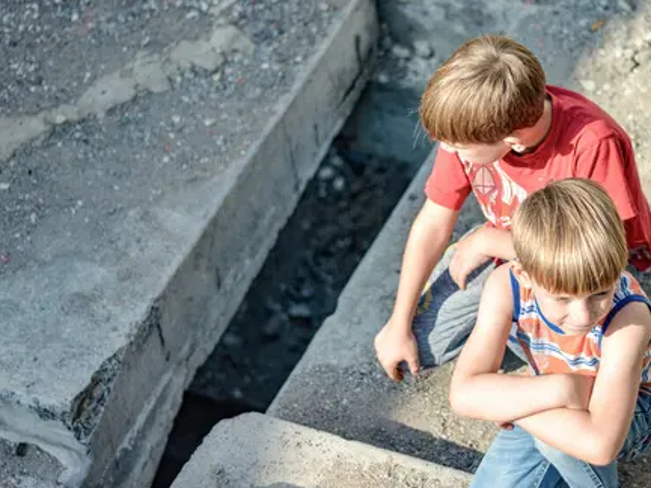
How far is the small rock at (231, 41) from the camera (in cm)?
381.6
